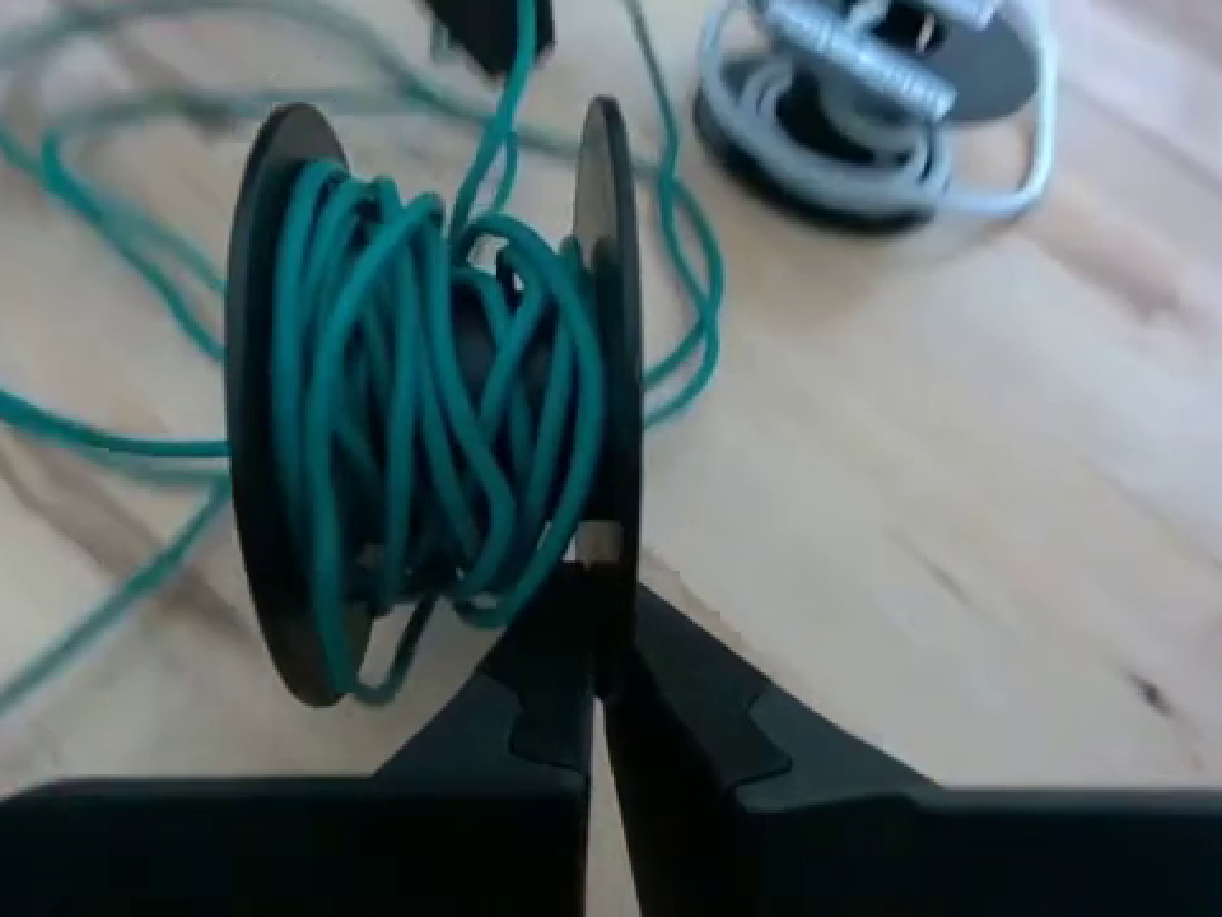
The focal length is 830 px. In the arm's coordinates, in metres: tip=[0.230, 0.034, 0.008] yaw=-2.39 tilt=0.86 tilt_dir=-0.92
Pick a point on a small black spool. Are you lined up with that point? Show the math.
Small black spool: pixel (428, 383)
Where the gripper would land if lowered straight down: (600, 603)
Gap right in the picture: about -0.025 m
Gap up in the picture: about 0.016 m
Picture right, in the arm's axes = (cos(yaw), sin(yaw)) = (cos(-2.39), sin(-2.39)) = (-0.731, -0.683)
Picture up, in the arm's axes = (-sin(yaw), cos(yaw)) = (0.683, -0.731)
Move = gap right * picture right + gap up * picture up = -0.025 * (-0.731, -0.683) + 0.016 * (0.683, -0.731) = (0.029, 0.005) m
New position = tip + move = (0.230, 0.034) + (0.029, 0.005) = (0.259, 0.039) m
Length of the move = sqrt(0.029^2 + 0.005^2) = 0.029 m
Lined up (within 0.02 m)? 0.029 >= 0.02, so no
